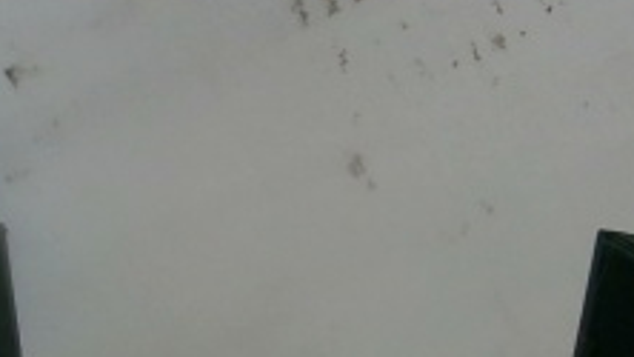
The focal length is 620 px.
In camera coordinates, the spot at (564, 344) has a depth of 29.7 centimetres.
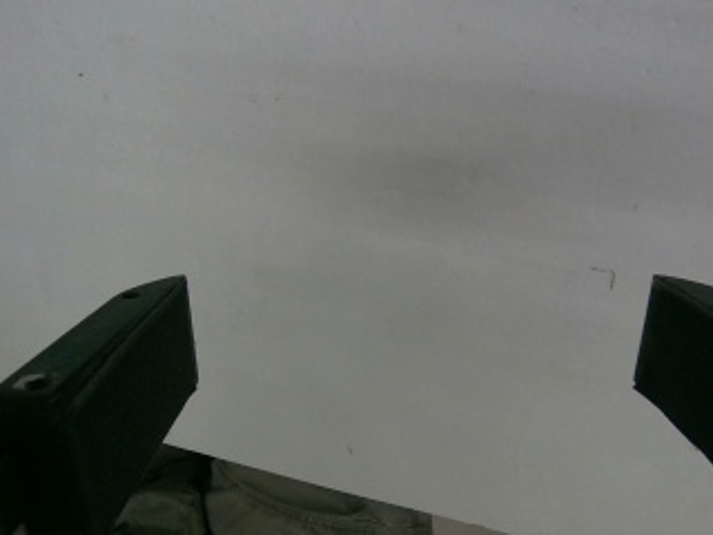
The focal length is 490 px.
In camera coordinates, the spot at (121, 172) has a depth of 17.6 centimetres.
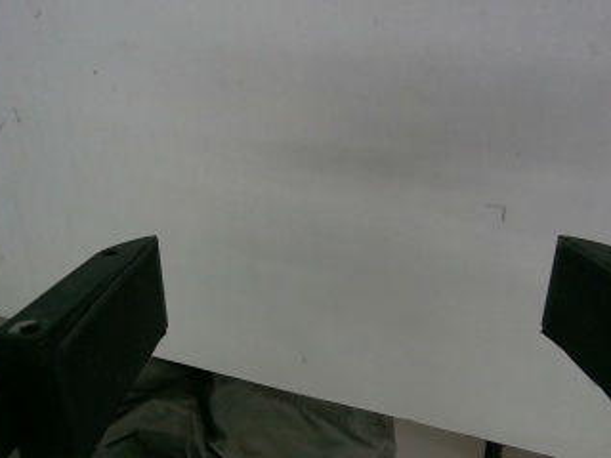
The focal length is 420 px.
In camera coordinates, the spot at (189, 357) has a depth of 21.6 centimetres.
